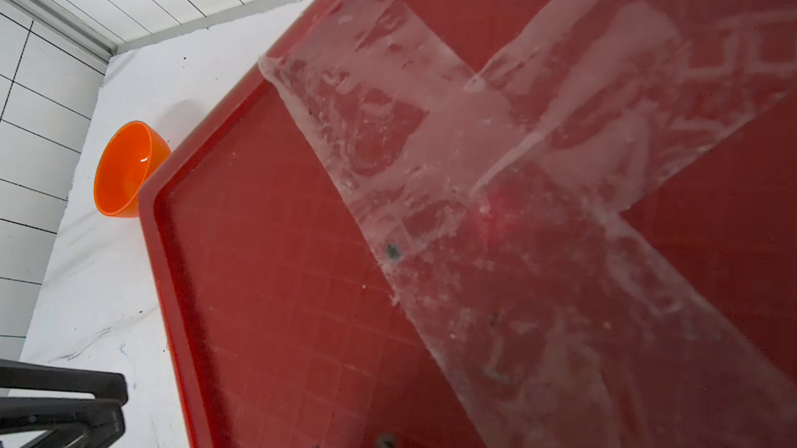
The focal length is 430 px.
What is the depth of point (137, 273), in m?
0.513
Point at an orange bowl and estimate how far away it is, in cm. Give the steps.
Location: (135, 150)
Edges: (104, 214), (150, 127)
Size in pixels = √((150 − 104)² + (214 − 127)²) = 98 px
True size ≈ 11.2 cm
Distance = focal length × true size ÷ size in pixels = 430 × 11.2 ÷ 98 = 49.1 cm
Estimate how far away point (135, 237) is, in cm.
53.5
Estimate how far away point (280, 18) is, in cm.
50.3
